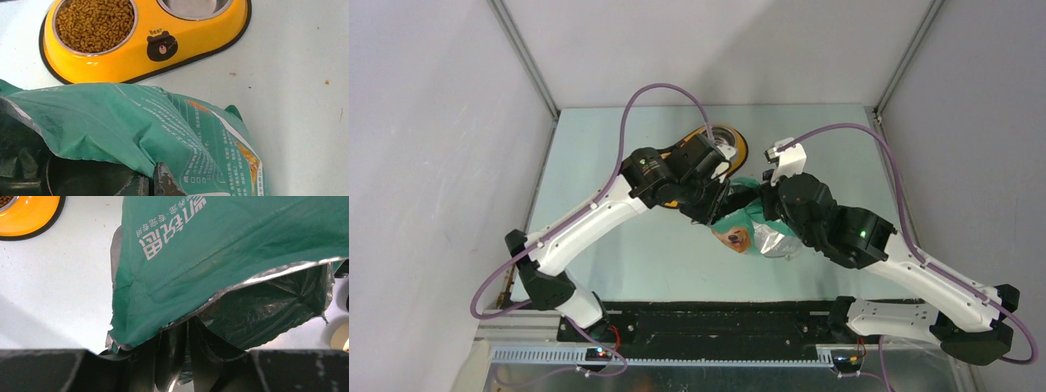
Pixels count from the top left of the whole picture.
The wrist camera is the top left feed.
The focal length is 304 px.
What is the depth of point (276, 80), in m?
0.49
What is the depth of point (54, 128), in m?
0.13
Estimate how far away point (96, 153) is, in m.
0.13
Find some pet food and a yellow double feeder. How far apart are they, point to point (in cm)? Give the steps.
Pet food: at (94, 20), depth ≈ 49.0 cm
Yellow double feeder: at (183, 37), depth ≈ 48.1 cm
Offset across the image ≈ 14.7 cm
Depth offset = 49.0 - 48.1 = 0.9 cm
Distance = √(offset across the image² + depth offset²) = √(14.7² + 0.9²) = 14.7 cm
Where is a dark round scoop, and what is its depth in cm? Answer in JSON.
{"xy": [79, 185], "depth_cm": 20.6}
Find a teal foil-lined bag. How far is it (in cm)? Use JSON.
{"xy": [135, 122], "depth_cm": 15.2}
